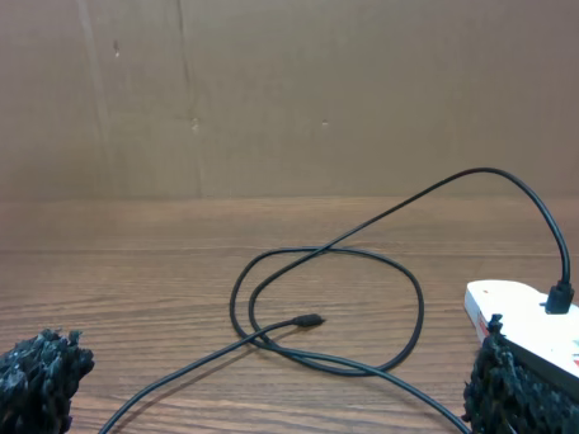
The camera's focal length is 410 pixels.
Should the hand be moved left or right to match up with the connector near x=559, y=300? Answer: Easy: right.
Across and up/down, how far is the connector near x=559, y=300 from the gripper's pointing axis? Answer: It's 19.3 cm right and 10.7 cm down in the gripper's frame.
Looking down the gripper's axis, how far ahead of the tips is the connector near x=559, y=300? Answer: Roughly 15.9 cm ahead of the tips.
